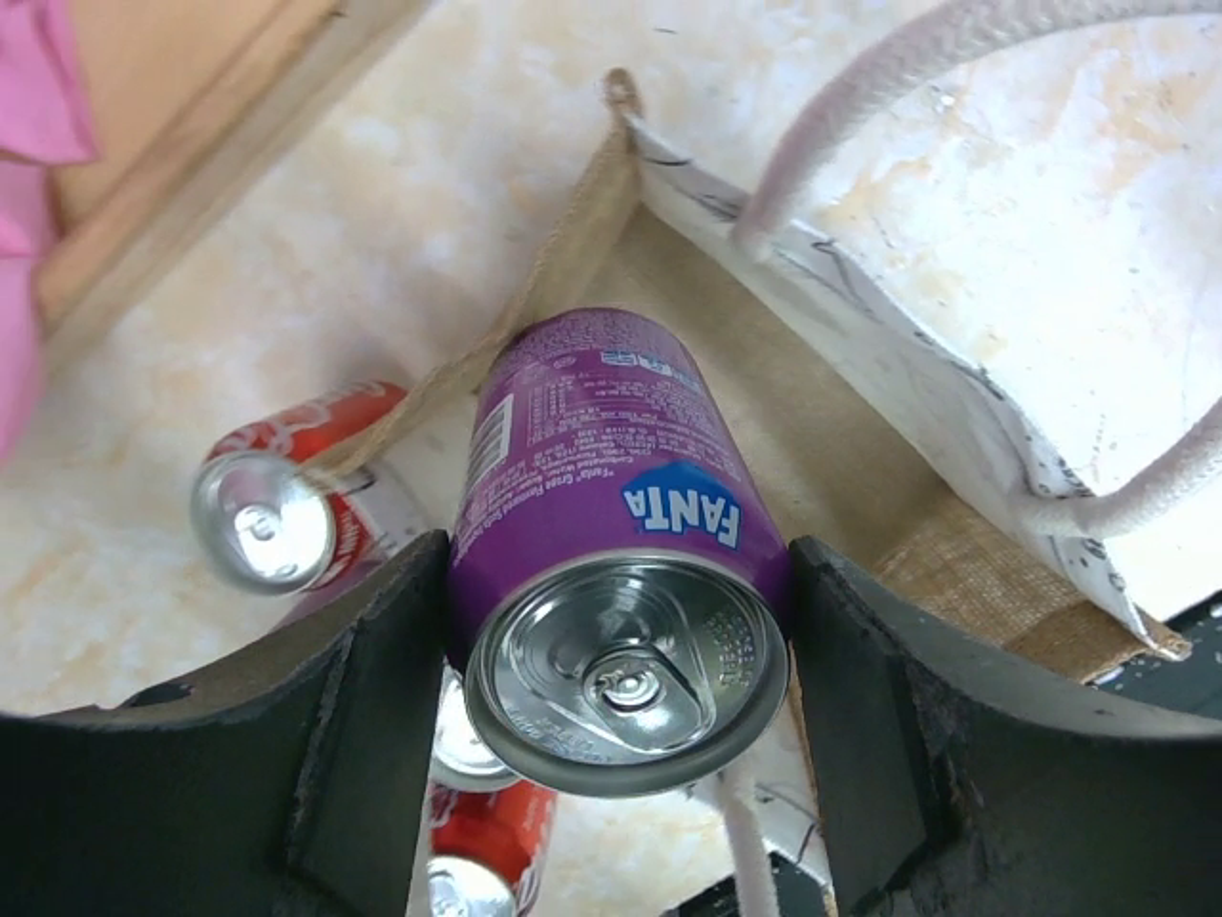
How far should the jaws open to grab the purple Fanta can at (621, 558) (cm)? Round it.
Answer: 6 cm
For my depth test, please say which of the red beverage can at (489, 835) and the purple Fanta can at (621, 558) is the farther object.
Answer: the red beverage can
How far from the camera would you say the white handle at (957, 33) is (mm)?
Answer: 113 mm
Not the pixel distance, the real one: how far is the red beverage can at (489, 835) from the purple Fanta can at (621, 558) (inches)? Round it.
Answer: 9 in
